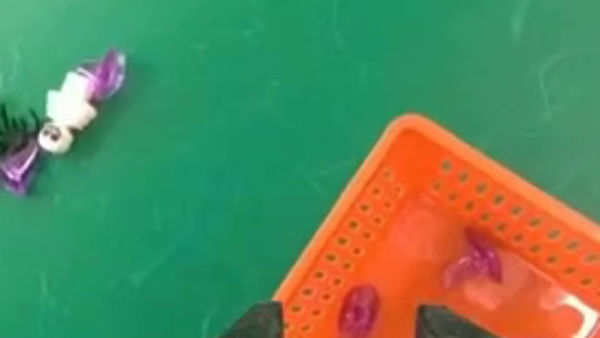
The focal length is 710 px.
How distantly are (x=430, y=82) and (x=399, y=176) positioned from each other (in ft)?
0.178

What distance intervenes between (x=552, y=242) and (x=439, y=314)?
0.151m

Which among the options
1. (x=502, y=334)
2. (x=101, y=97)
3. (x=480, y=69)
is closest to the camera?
(x=502, y=334)

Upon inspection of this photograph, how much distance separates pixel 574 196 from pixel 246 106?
0.137 meters

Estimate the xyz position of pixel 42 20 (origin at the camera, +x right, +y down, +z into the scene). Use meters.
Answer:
(-0.118, -0.068, 0.327)

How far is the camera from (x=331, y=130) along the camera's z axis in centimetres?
29.6

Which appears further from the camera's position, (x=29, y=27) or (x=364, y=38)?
(x=29, y=27)

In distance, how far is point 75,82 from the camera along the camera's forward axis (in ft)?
1.018

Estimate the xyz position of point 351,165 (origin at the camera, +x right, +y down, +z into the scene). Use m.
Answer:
(0.021, -0.001, 0.292)

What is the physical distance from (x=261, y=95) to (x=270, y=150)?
24mm

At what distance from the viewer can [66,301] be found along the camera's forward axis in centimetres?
30.5

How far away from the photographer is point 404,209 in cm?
28.1

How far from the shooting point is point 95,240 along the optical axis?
0.307 metres

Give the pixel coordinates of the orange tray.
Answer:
(500,325)

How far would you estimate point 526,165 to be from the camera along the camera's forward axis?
0.280 meters

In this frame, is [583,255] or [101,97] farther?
[101,97]

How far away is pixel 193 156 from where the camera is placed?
30.5 centimetres

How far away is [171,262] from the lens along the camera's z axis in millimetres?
299
